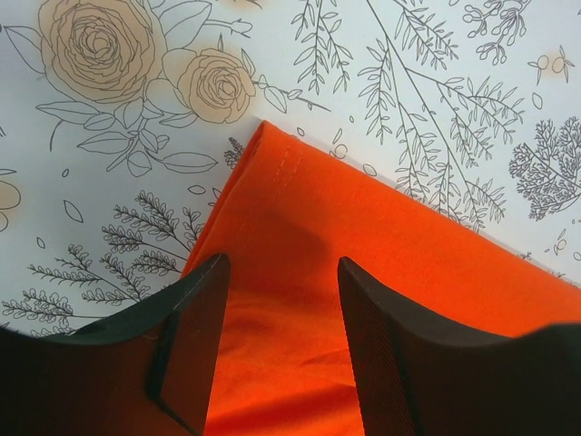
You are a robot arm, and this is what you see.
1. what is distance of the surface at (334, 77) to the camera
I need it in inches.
It's 5.6 inches away.
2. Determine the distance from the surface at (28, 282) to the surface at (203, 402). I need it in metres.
0.087 metres
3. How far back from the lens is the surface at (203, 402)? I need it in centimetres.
That's 11.1 centimetres.
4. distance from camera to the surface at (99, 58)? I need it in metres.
Around 0.123 metres.
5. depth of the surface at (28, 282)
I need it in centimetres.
It's roughly 13.9 centimetres from the lens.
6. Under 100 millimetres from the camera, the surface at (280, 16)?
no
